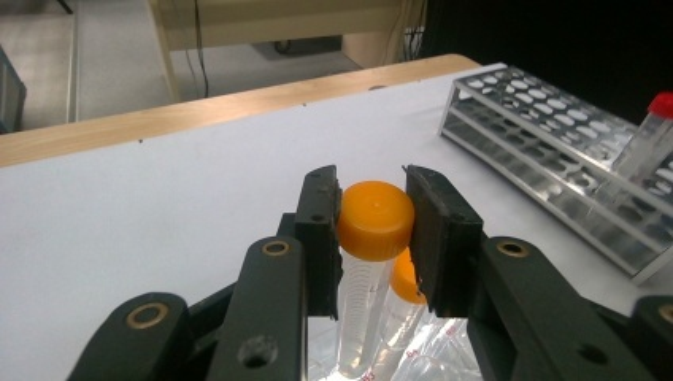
Operator: please estimate depth for point (526,181)
(Unit: feet)
Robot: 1.1 ft.
Operator: Which has the lower depth value, point (129,75) or point (134,40)?
Robot: Point (129,75).
Operator: Say the depth of point (103,65). (Unit: feet)
Robot: 6.7 ft.
